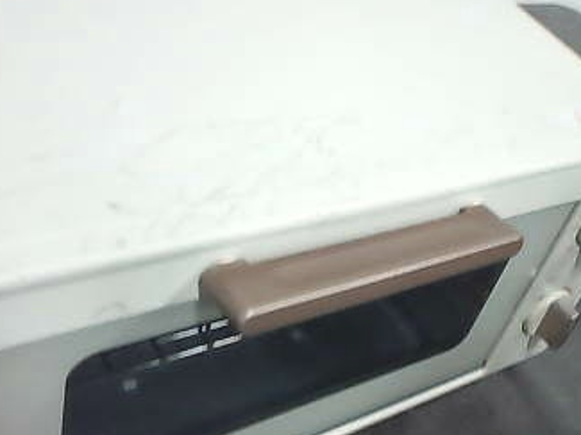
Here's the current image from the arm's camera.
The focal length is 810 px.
Camera-to-spot at pixel (147,360) range?
Answer:
0.303 m
Report the point-to-point distance between the handle at (360,271) and the oven at (224,167).
Answer:
0.061 m
Quick one: the spot at pixel (63,31) or the handle at (360,271), which is farther out from the camera?
Answer:
The spot at pixel (63,31)
Tell me: the spot at pixel (256,24) or the spot at pixel (190,190), which is nearer the camera?
Answer:
The spot at pixel (190,190)
Estimate depth: the oven at (224,167).
Answer:
0.299 m
what is distance between the spot at pixel (256,24) and the spot at pixel (358,226)
Answer:
0.128 m
If I'm looking through this camera, how far away is the spot at pixel (102,190)?
Answer:
0.275 m
